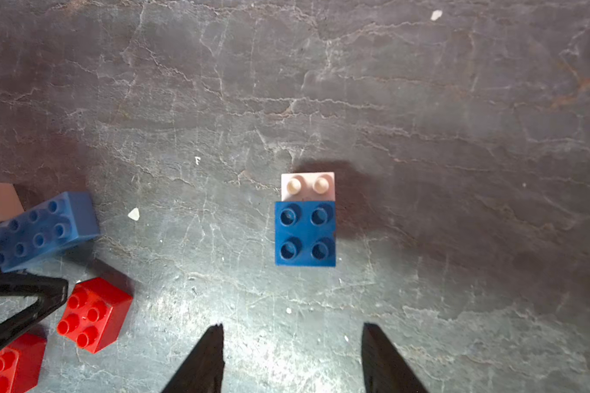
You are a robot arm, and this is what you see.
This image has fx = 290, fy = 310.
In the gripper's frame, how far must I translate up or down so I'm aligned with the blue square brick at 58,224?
down by 2.6cm

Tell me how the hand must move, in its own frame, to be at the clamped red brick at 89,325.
left by 13.0cm, then down by 7.7cm, then forward by 6.6cm

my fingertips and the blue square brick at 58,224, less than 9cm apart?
no

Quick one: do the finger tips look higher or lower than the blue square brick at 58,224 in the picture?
lower

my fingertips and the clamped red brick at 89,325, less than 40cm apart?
yes

